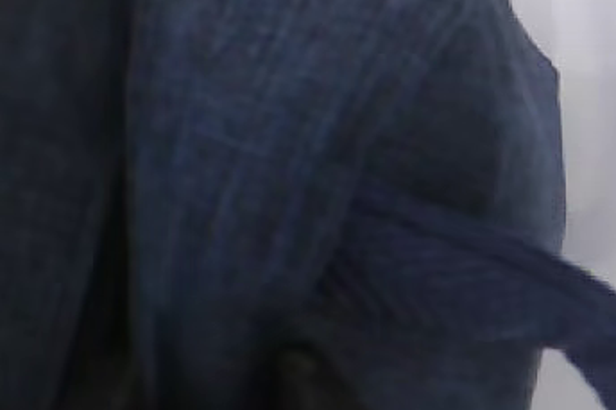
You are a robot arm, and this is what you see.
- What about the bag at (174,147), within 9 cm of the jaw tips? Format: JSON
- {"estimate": true}
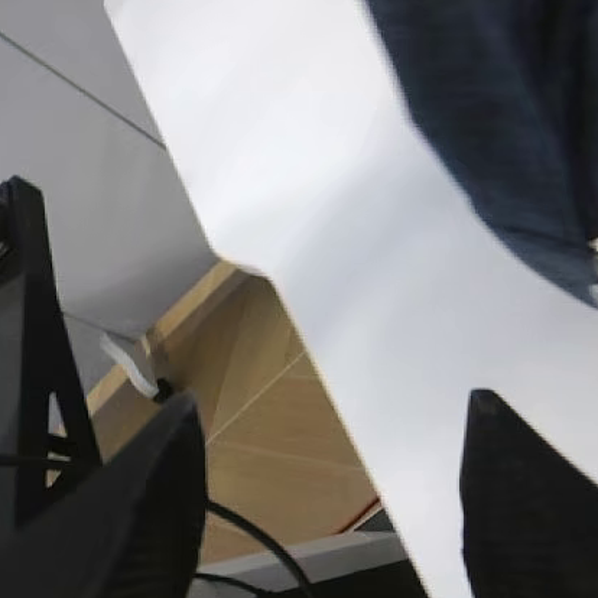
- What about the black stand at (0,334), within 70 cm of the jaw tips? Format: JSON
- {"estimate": true}
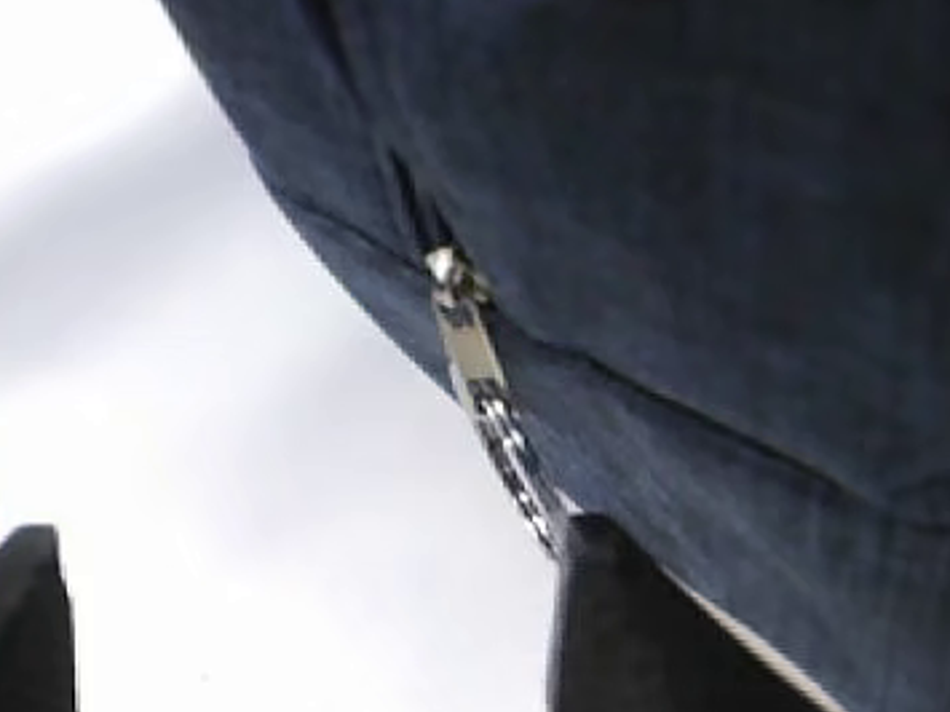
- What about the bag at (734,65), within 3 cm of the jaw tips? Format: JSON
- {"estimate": false}
